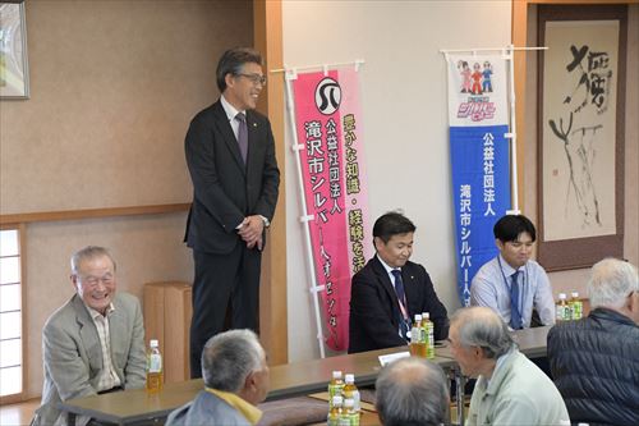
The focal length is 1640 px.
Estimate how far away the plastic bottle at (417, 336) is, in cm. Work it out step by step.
Edge pixels: (415, 315), (422, 357)
Physical size ≈ 19.0 cm
Apparent size = sqrt((422 - 415)^2 + (357 - 315)^2) = 43 px
Distance from the camera = focal length * physical size / apparent size = 1640 * 19.0 / 43 = 724.7 cm
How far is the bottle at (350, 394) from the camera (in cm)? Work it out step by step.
Edge pixels: (346, 373), (358, 411)
Physical size ≈ 14.1 cm
Apparent size = sqrt((358 - 346)^2 + (411 - 373)^2) = 40 px
Distance from the camera = focal length * physical size / apparent size = 1640 * 14.1 / 40 = 578.1 cm
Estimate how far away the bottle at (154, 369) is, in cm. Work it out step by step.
Edge pixels: (155, 339), (153, 393)
Physical size ≈ 22.1 cm
Apparent size = sqrt((155 - 153)^2 + (393 - 339)^2) = 54 px
Distance from the camera = focal length * physical size / apparent size = 1640 * 22.1 / 54 = 671.2 cm
